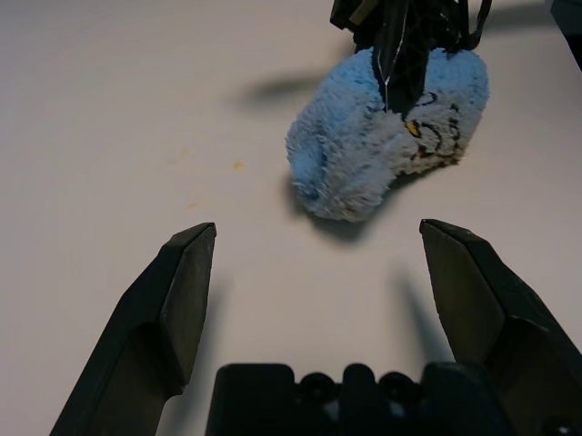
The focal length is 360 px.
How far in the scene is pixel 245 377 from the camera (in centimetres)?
6.4

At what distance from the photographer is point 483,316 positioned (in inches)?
3.54

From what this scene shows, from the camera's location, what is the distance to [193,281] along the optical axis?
0.349ft

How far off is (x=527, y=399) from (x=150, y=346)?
0.09 meters

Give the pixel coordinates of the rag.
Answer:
[381, 144]

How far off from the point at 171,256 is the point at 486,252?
0.288 feet

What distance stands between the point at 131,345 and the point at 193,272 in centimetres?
3.2

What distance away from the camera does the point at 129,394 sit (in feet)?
0.25

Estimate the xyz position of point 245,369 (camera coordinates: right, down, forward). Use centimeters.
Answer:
(-0.8, 2.7, 6.5)

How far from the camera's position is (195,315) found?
0.10 meters

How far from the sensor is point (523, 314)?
8.0 cm

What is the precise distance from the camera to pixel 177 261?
9.8 centimetres

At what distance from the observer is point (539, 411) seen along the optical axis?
7.5 cm

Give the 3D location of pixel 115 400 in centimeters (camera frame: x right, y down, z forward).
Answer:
(-3.5, 3.5, 7.0)
